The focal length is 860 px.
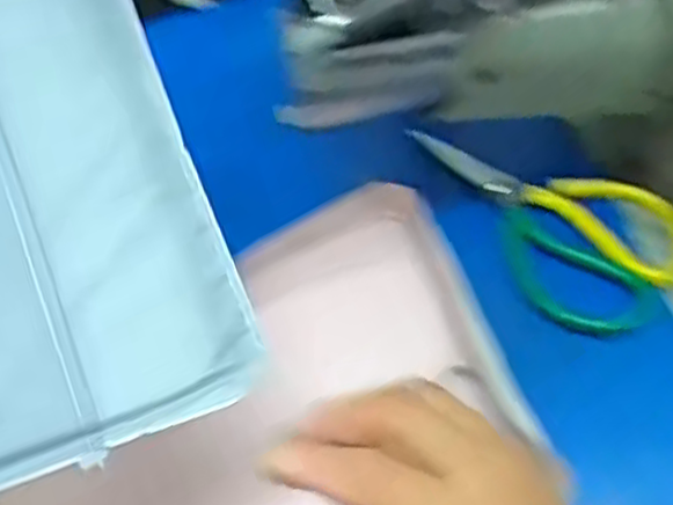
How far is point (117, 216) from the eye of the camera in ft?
1.19

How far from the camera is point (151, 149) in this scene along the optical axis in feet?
1.24

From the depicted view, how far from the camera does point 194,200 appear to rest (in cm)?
37.8

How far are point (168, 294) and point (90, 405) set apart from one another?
5.6cm

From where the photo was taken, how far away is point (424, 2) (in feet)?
1.37

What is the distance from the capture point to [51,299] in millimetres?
338

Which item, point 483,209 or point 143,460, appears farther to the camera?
point 483,209

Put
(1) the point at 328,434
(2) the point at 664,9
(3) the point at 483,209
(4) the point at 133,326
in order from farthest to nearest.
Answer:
(3) the point at 483,209 → (2) the point at 664,9 → (4) the point at 133,326 → (1) the point at 328,434

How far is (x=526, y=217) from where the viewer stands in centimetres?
55.0

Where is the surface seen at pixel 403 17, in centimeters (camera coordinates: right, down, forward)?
(3.3, -11.5, 42.3)

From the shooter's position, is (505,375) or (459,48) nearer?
(459,48)

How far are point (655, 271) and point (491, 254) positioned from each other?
0.10 m

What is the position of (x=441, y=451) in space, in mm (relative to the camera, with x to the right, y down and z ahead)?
(36, 68, 296)

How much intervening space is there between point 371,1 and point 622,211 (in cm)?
22.4

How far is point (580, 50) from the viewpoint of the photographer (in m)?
0.48

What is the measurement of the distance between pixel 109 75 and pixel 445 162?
0.26 m

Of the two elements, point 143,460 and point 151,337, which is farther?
point 143,460

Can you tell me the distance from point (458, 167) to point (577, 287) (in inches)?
4.60

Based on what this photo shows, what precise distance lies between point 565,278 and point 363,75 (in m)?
0.18

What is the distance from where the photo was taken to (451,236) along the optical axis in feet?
1.82

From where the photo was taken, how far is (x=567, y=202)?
0.55m

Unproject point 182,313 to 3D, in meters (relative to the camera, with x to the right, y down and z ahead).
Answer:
(-0.064, 0.025, 0.357)

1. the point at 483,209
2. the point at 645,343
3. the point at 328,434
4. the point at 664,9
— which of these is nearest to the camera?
the point at 328,434
